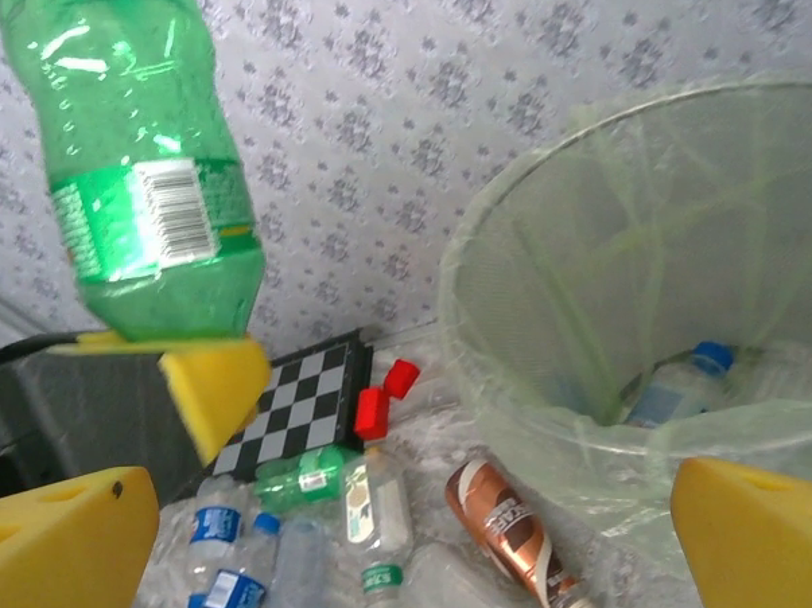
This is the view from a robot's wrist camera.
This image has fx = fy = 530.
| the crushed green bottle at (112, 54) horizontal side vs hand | left |
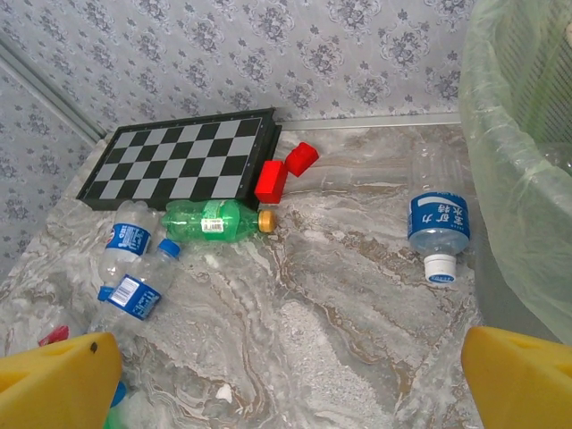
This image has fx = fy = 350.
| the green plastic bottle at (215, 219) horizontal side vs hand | left |
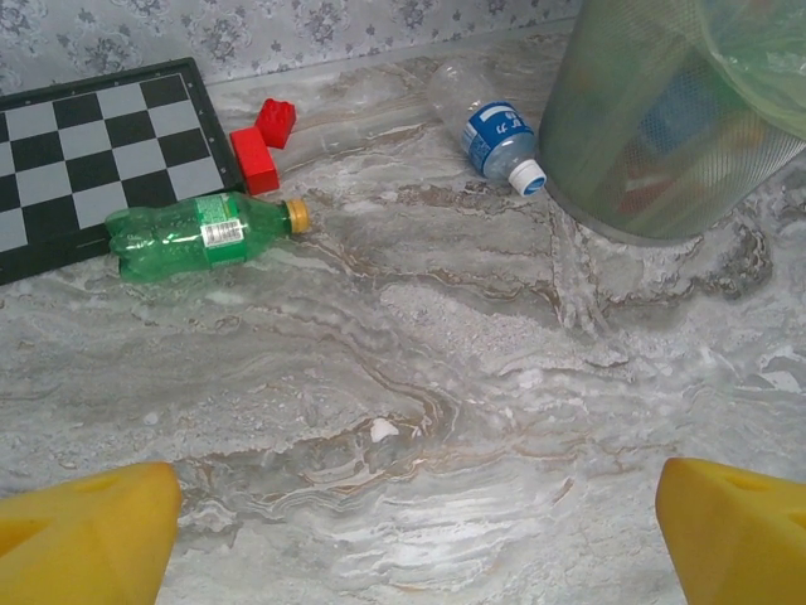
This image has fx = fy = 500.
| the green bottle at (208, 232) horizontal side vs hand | left |
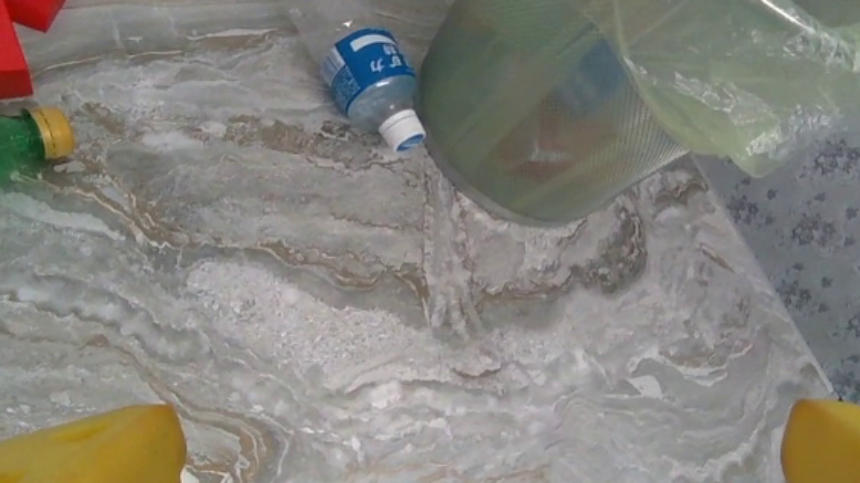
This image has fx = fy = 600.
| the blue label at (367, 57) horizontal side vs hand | left |
